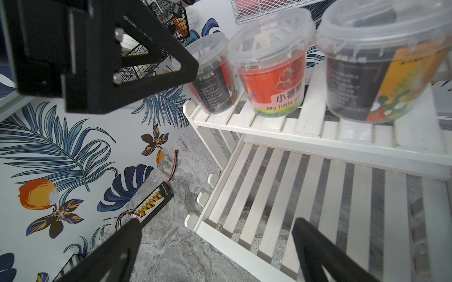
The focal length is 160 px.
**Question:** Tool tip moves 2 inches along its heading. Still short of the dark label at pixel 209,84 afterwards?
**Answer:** Yes.

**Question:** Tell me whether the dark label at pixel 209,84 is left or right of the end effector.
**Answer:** Left.

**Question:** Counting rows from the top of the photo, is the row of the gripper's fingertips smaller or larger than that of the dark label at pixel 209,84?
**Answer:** Larger.

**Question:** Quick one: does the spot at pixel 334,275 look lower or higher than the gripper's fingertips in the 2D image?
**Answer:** Lower.

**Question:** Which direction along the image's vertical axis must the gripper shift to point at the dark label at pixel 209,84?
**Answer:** Up.

